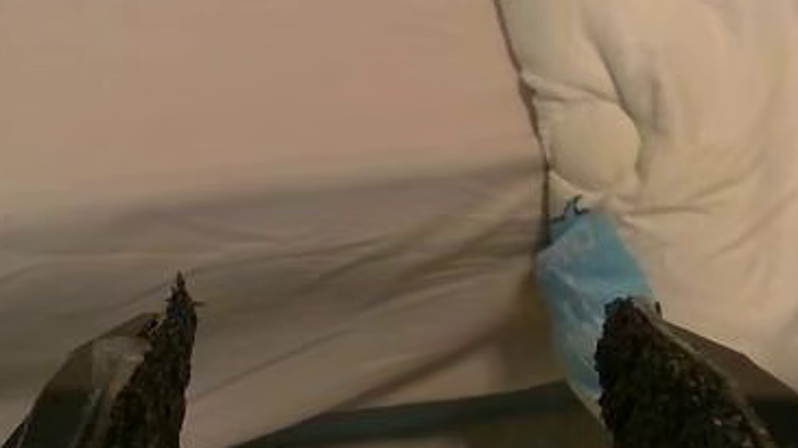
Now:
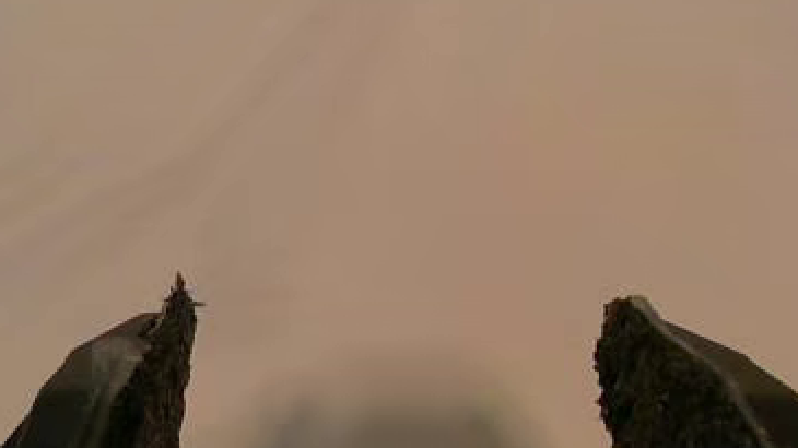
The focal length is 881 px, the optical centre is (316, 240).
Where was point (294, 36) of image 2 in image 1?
out of view
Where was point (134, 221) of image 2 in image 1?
out of view
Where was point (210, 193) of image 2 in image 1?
out of view
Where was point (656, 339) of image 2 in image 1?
on the gripper
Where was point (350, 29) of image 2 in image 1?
out of view
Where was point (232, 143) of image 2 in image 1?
out of view
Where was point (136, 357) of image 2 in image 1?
on the gripper
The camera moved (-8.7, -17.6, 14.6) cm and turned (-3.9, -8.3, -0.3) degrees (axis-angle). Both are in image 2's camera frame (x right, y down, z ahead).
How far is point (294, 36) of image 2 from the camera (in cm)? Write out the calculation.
In image 1: out of view, so can't triangulate
Depth by eye ≈ 35.8 cm
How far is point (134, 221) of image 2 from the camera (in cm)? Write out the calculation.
In image 1: out of view, so can't triangulate
Depth by eye ≈ 33.9 cm
